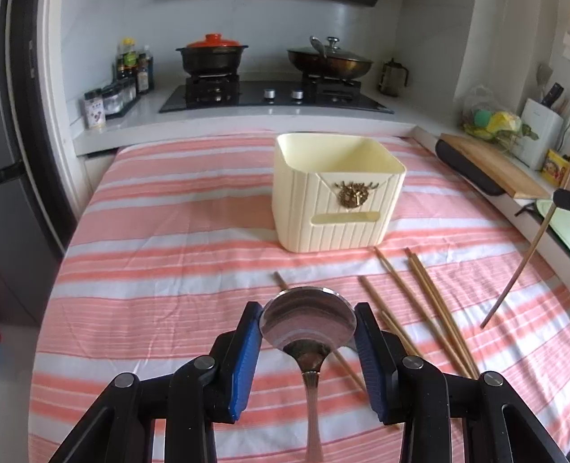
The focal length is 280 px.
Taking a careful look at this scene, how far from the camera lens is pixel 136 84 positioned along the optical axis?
2.871 feet

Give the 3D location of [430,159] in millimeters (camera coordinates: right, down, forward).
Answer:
(416, -211, 703)

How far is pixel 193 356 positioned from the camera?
0.836 ft

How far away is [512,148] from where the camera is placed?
2.468ft

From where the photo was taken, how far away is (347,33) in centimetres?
103.5

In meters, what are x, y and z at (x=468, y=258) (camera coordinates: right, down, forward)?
(0.309, 0.045, 0.392)

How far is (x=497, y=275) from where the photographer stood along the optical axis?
0.36 metres

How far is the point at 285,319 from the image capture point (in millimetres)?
107

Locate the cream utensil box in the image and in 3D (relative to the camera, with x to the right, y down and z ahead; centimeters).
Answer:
(336, 212), at (6.4, -2.4, 34.3)

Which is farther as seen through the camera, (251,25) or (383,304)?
(251,25)

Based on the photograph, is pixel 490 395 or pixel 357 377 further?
pixel 357 377

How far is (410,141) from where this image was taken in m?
0.78

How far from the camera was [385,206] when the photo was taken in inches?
13.85

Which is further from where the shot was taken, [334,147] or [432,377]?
[334,147]

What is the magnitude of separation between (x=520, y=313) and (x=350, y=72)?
86.9cm

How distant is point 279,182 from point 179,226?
168 millimetres

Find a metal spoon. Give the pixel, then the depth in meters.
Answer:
(309, 317), 0.109 meters

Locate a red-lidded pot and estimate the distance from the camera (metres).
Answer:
(213, 55), 0.732 metres

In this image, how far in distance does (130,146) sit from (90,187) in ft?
0.64

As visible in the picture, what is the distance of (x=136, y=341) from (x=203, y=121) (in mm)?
559

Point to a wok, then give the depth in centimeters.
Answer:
(331,62), 77.5 centimeters
